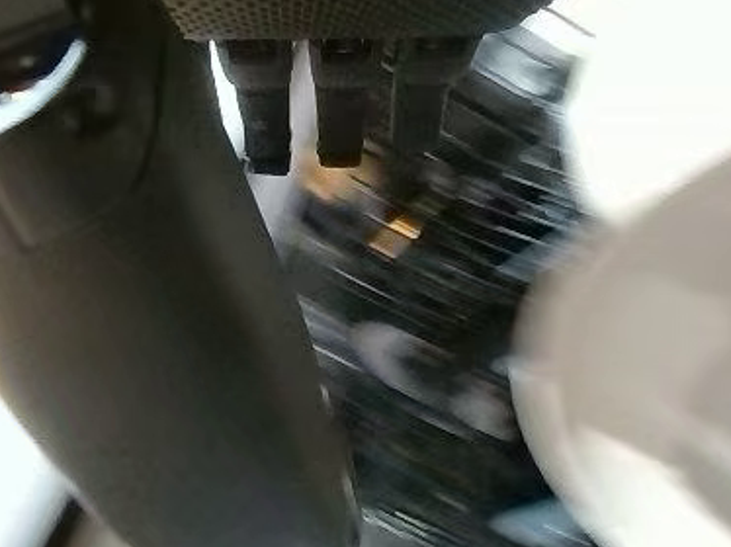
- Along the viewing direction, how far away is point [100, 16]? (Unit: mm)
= 48
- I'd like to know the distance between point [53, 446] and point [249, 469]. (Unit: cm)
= 2.4
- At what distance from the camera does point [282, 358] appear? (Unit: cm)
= 7.3
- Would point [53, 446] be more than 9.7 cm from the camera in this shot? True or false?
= False.
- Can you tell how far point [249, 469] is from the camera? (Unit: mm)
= 76
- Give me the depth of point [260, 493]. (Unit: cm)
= 7.9
